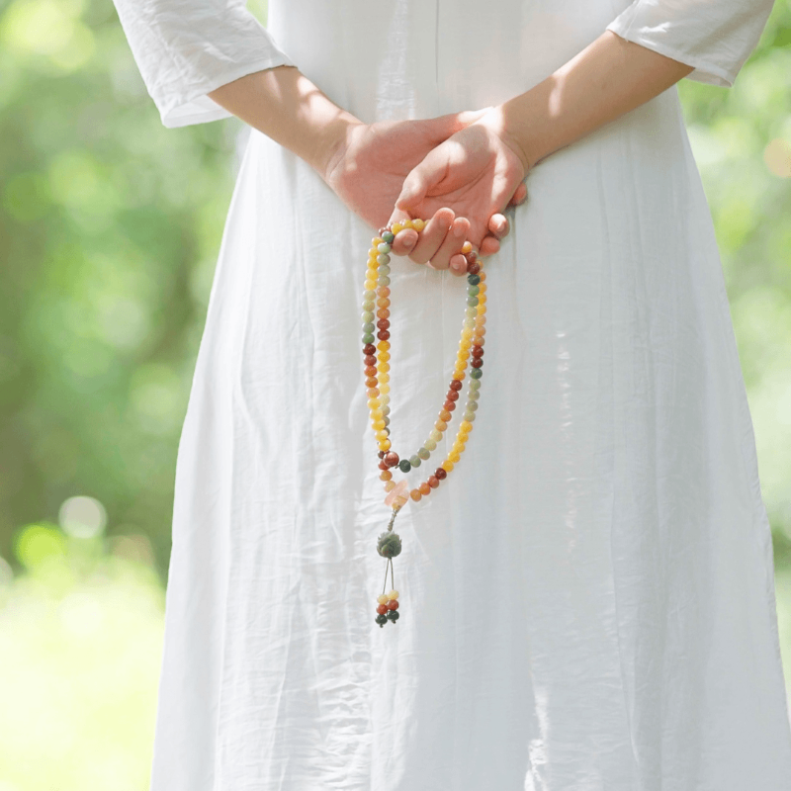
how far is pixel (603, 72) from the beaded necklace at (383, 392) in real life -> 11 inches
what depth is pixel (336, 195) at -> 44 inches
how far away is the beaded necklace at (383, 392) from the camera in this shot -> 43 inches
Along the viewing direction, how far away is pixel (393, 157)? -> 43 inches
